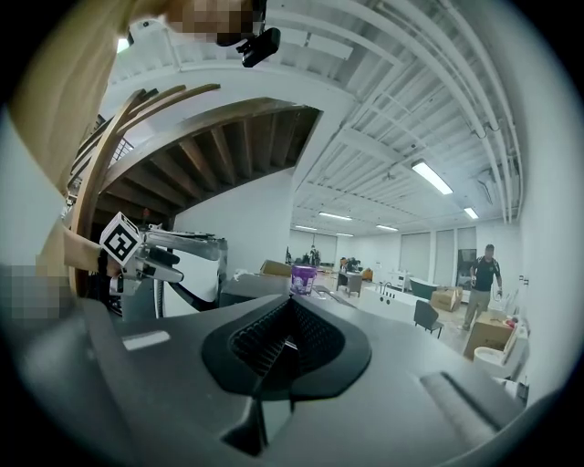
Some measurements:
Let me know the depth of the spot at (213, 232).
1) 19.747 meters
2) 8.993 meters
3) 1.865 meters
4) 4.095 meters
3
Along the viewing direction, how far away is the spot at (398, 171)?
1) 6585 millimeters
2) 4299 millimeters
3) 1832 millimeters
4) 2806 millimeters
3
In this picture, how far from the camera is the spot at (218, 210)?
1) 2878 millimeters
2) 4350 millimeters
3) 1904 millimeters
3
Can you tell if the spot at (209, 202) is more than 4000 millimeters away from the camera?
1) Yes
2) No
2
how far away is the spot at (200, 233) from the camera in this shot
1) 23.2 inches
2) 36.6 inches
2
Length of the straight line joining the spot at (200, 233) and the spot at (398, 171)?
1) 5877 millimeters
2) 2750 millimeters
2
